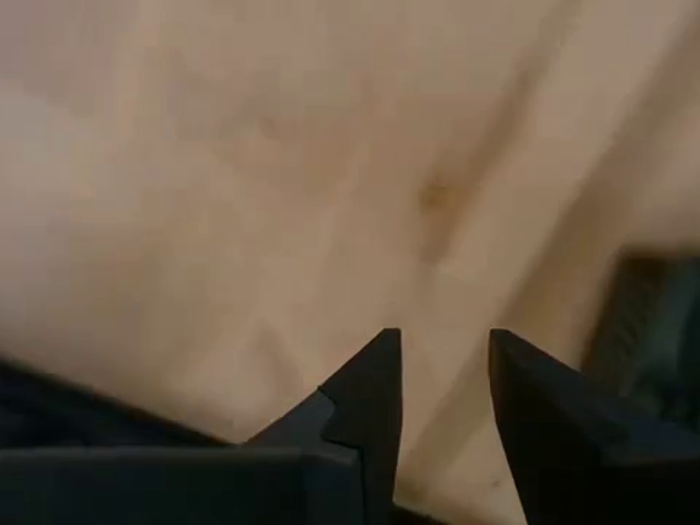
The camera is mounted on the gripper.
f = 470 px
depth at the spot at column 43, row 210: 21 centimeters.
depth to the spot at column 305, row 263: 21 centimeters.
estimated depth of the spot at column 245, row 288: 22 centimeters.
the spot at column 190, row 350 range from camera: 23 centimeters.
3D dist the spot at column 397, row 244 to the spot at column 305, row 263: 4 centimeters.
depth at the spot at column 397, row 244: 21 centimeters.
